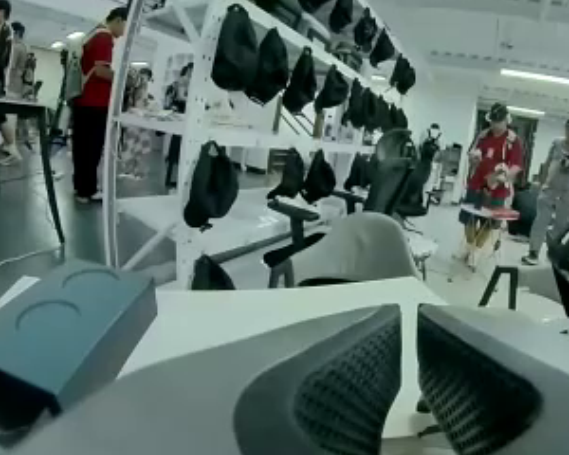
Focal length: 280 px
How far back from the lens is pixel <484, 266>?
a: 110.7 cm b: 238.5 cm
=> b
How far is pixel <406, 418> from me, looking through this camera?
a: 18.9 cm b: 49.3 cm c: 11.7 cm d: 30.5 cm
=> d
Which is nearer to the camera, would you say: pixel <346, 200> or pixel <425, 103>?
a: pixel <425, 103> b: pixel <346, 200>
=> b
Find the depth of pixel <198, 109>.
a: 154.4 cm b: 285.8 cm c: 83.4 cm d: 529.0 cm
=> c
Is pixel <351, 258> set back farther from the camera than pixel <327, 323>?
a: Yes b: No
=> a
